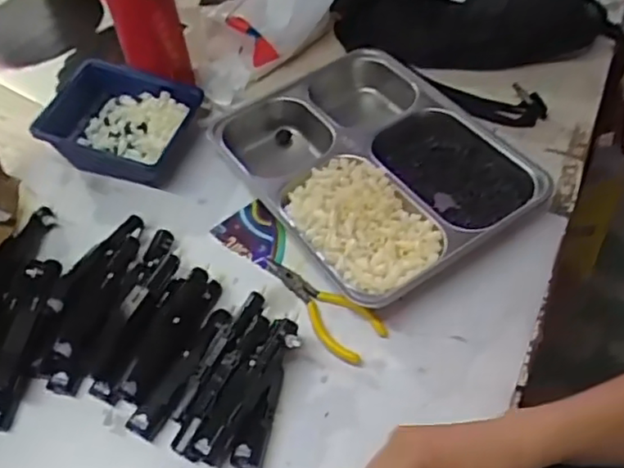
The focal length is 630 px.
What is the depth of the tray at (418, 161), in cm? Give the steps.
Edge pixels: (308, 72), (470, 252)
True size parallel to the image plane ≈ 23.8 cm
Size in the image = √((470 - 308)² + (252 - 72)²) = 242 px
Distance from the camera = focal length × true size / size in the image = 630 × 23.8 / 242 = 62.0 cm
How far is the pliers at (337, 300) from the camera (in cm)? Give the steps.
Edge pixels: (266, 260), (387, 336)
True size parallel to the image plane ≈ 12.3 cm
Size in the image = √((387 - 266)² + (336 - 260)²) = 143 px
Distance from the camera = focal length × true size / size in the image = 630 × 12.3 / 143 = 54.2 cm
